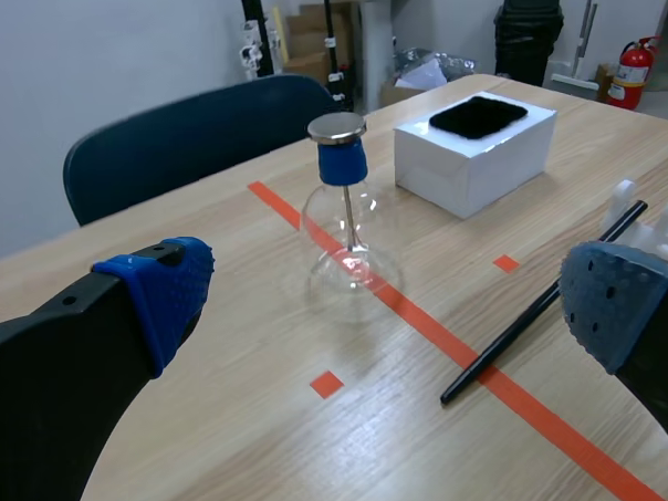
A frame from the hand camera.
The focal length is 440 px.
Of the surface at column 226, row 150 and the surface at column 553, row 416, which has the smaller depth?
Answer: surface at column 553, row 416
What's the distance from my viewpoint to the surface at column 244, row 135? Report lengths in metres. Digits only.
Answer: 0.691
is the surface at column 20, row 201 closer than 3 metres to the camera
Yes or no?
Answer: yes
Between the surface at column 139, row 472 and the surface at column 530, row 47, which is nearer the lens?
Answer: surface at column 139, row 472
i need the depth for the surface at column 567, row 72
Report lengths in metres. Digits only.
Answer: 2.296
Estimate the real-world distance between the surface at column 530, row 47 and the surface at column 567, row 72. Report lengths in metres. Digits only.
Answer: 0.325
